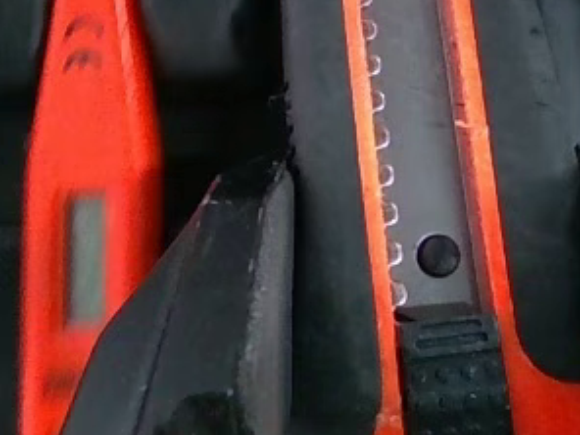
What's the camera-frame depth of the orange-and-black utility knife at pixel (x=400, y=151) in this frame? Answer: 3.5in
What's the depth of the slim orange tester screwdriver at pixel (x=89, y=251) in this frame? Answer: 4.1in
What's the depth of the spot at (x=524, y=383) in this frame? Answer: 3.2in
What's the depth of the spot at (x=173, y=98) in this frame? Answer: 4.5in
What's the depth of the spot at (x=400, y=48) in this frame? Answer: 3.6in
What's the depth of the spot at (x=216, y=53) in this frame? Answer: 4.3in
